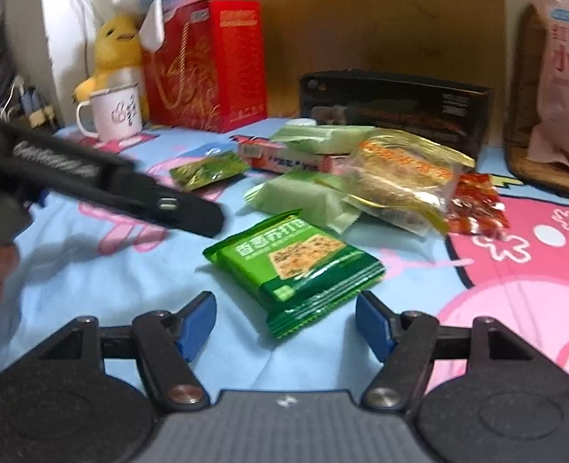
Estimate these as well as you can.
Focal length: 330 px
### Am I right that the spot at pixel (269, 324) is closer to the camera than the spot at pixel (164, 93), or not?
Yes.

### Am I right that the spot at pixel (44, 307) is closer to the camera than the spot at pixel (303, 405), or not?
No.

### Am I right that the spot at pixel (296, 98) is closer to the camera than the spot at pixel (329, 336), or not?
No.

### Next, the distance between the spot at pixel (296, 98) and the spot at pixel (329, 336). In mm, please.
438mm.

